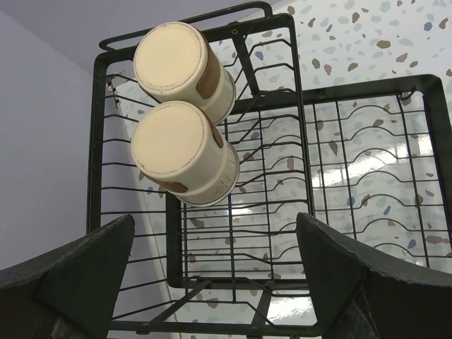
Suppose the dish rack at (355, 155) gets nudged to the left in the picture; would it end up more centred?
yes
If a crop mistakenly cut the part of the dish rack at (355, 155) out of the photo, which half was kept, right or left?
left
